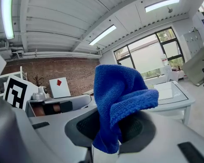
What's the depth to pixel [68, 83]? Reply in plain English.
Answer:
Depth: 2.63 m.
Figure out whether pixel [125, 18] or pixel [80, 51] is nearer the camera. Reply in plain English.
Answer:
Pixel [125, 18], I think.
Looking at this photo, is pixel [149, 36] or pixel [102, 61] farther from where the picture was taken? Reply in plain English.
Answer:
Probably pixel [102, 61].
